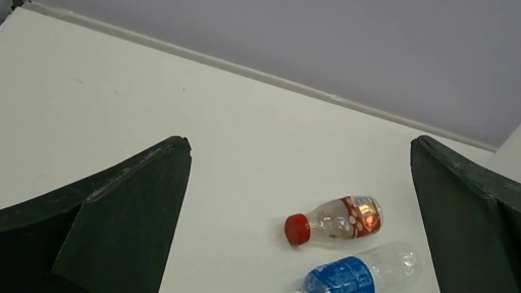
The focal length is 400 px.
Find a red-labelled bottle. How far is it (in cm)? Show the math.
Position in the image: (348, 217)
Edges: (330, 201), (335, 240)
Size in the image = sqrt((335 - 330)^2 + (240 - 201)^2) = 39 px
True size ≈ 5.3 cm
Distance = focal length * true size / size in the image = 400 * 5.3 / 39 = 54.4 cm
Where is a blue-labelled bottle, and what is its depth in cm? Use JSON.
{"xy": [344, 287], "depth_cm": 46.0}
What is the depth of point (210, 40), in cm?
76.3
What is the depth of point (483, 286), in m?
0.089
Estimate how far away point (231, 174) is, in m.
0.585
